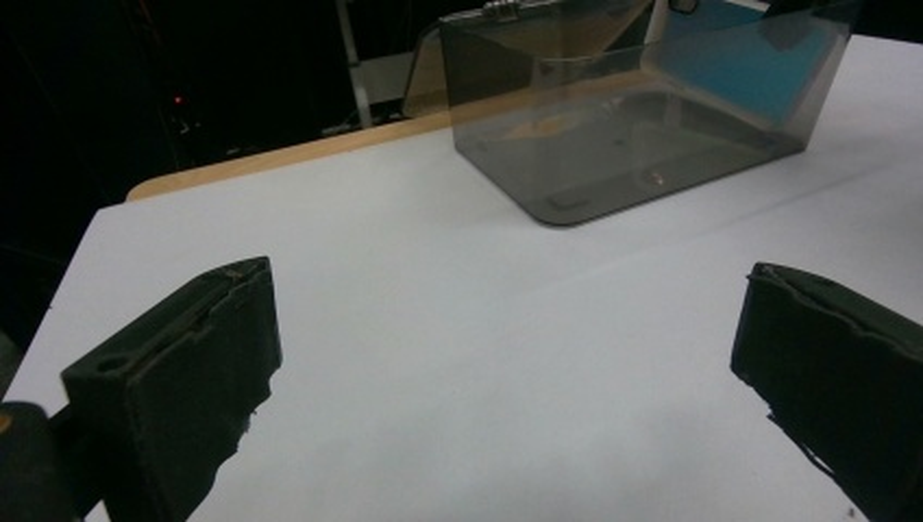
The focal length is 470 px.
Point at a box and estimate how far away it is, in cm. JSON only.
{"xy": [597, 125], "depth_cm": 25.3}
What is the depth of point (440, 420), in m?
0.19
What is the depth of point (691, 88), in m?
0.26
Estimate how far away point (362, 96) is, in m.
1.67
